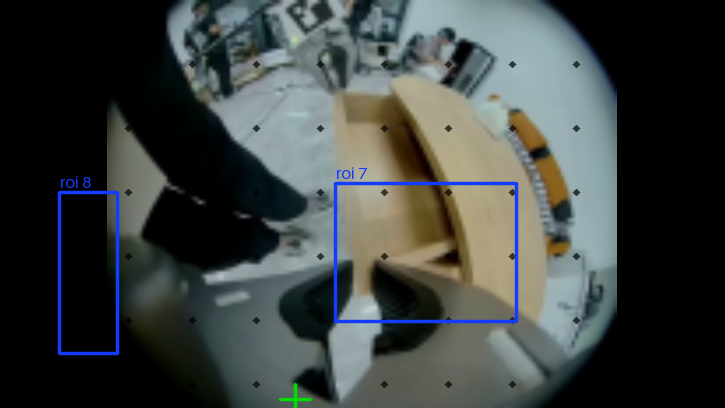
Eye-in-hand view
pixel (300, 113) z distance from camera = 0.717 metres
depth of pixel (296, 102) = 0.763 metres
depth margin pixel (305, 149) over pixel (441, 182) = 0.487 metres
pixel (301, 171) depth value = 0.578 metres
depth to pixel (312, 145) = 0.631 metres
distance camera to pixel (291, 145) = 0.624 metres
